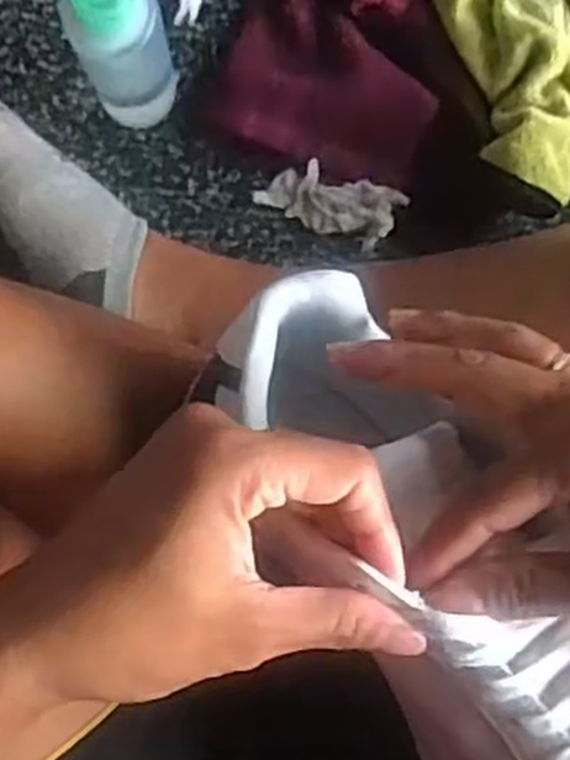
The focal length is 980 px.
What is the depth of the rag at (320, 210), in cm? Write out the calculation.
Edge pixels: (268, 181), (395, 227)
True size ≈ 7.5 cm
Size in pixels = √((395 - 268)² + (227 - 181)²) = 135 px
Distance = focal length · true size / size in pixels = 980 · 7.5 / 135 = 54.4 cm
